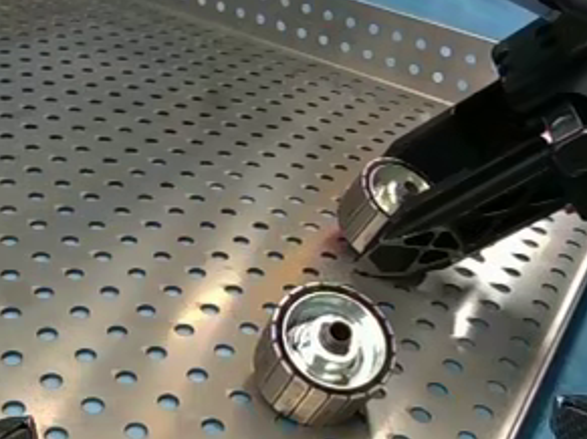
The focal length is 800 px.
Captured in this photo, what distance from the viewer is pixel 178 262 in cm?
28.0

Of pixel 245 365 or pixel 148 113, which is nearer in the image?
pixel 245 365

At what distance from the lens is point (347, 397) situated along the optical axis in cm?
20.9

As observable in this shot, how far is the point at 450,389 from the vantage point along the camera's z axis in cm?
24.7

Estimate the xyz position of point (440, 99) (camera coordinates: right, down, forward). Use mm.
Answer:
(84, -67, 481)

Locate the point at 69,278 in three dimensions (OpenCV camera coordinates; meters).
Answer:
(-0.074, 0.020, 0.259)

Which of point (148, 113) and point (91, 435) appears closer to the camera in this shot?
point (91, 435)

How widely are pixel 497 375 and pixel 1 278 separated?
0.16 m

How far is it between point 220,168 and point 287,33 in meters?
0.18

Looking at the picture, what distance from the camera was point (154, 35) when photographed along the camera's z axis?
489 mm

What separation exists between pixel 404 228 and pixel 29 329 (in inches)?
5.21

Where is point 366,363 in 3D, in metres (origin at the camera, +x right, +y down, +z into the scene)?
(0.020, 0.040, 0.217)

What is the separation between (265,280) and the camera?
280 millimetres

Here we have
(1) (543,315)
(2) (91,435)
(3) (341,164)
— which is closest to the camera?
(2) (91,435)

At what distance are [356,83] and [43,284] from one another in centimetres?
27.1

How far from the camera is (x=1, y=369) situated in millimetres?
217

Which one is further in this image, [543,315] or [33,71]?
[33,71]

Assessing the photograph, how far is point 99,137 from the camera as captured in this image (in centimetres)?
35.7

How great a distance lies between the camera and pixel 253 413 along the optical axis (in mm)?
221

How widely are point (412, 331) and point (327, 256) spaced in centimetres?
5.1

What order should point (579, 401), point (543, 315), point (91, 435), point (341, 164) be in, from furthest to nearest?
point (341, 164) > point (543, 315) > point (91, 435) > point (579, 401)

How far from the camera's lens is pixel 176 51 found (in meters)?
0.47

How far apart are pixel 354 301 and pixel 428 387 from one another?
0.138 ft
